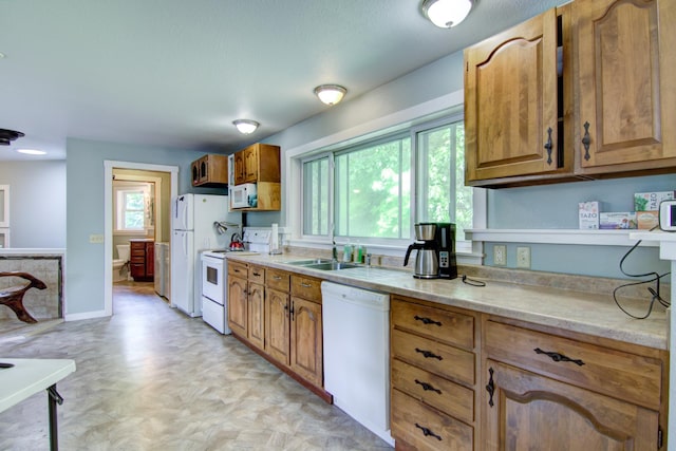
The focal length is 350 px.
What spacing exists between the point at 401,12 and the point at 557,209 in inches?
50.7

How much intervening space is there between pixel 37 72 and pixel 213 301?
2.58 m

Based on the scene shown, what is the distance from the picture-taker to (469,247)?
2.13 meters

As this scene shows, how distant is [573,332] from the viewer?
1.18 meters

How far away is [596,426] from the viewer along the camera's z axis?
1149 mm

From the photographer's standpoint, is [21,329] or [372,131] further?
[21,329]

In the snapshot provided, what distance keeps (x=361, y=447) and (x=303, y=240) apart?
2196 mm

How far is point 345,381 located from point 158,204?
5.60 meters

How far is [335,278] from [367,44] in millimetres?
1459

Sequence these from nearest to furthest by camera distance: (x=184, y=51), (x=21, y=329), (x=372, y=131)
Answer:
(x=184, y=51), (x=372, y=131), (x=21, y=329)

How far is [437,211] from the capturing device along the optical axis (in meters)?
2.49

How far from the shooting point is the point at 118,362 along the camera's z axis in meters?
3.07

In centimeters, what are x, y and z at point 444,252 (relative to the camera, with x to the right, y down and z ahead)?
(62, 16, 206)

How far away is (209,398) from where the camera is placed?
8.02 feet

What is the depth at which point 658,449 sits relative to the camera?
1.04m

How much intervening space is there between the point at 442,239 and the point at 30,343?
4165 millimetres

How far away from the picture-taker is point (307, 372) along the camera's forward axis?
2486mm

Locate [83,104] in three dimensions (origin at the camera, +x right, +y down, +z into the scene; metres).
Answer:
(-2.31, -1.11, 3.20)

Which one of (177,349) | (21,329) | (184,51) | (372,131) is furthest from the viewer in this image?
(21,329)

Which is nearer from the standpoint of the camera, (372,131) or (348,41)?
(348,41)

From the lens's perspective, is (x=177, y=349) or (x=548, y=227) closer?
(x=548, y=227)

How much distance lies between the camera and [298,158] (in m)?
3.97

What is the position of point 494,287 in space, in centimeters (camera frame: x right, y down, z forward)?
(79, 32, 178)
